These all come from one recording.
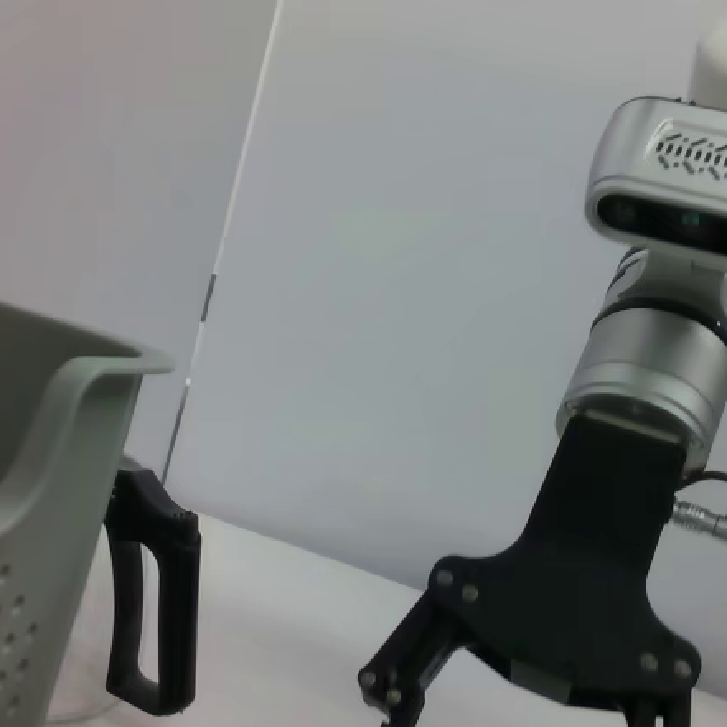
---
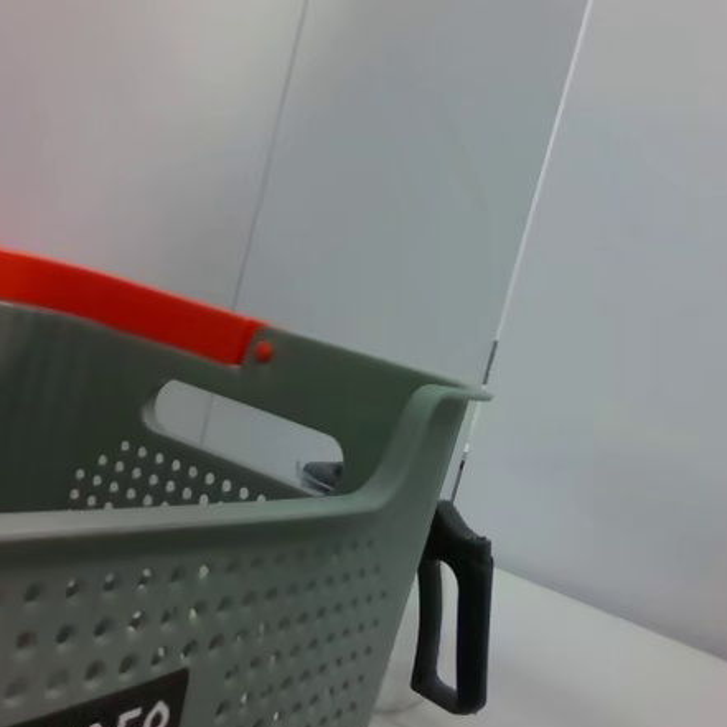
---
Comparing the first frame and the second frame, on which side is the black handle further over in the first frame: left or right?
Left
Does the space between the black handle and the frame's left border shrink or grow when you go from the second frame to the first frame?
Shrink
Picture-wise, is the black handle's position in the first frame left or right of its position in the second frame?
Left
